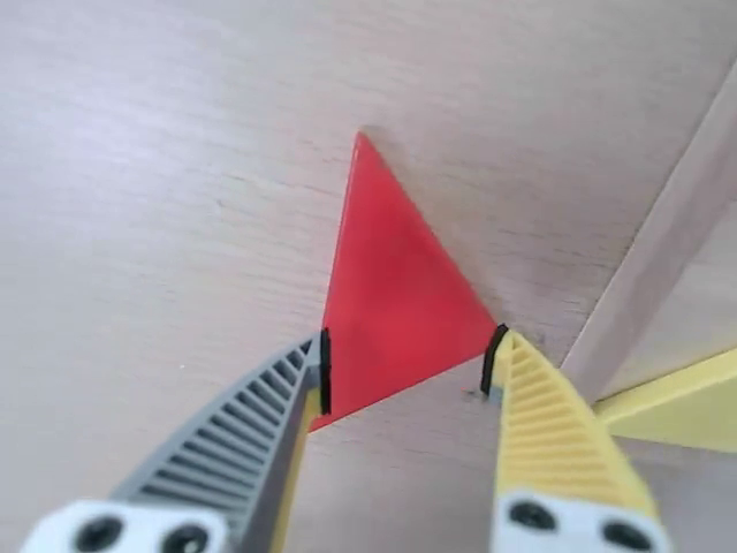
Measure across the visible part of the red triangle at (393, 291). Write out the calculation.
Real span ≈ 4.4 cm
Edges: (329, 280), (486, 307)
Span in pixels = √((486 − 329)² + (307 − 280)²) = 159 px
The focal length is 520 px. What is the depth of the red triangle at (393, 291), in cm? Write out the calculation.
Distance = focal length × real span ÷ span in pixels = 520 × 4.4 ÷ 159 = 14.4 cm
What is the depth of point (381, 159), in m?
0.122
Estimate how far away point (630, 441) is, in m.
0.172
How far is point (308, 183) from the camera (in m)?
0.127
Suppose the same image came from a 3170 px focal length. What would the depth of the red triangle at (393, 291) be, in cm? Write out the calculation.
Distance = focal length × real span ÷ span in pixels = 3170 × 4.4 ÷ 159 = 87.7 cm
